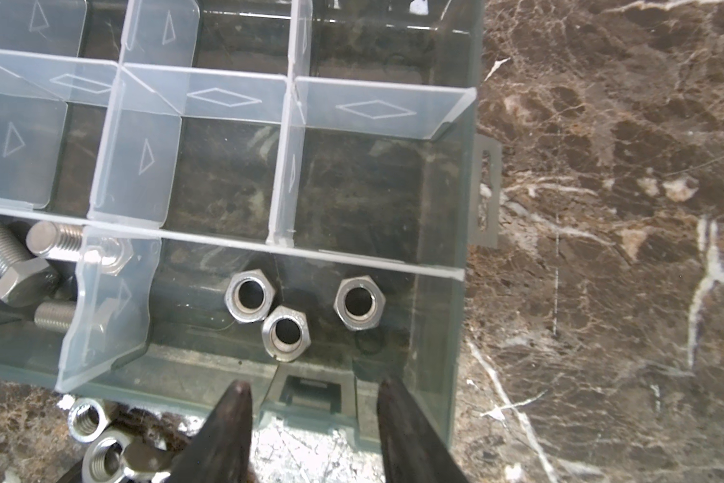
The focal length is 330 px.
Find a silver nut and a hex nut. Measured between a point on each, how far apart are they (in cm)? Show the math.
Silver nut: at (359, 297), depth ~ 17.3 cm
Hex nut: at (244, 313), depth ~ 16.2 cm
Gap across the image ~ 5.9 cm
Depth gap = 17.3 - 16.2 = 1.1 cm
Straight-line distance = sqrt(gap across the image**2 + depth gap**2) = sqrt(5.9**2 + 1.1**2) = 6.0 cm
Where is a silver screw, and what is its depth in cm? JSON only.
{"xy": [29, 277], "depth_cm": 16.5}
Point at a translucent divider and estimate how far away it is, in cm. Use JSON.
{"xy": [119, 259], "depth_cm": 14.6}
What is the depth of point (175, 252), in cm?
18.3
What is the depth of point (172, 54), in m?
0.170
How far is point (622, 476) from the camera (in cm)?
15.7
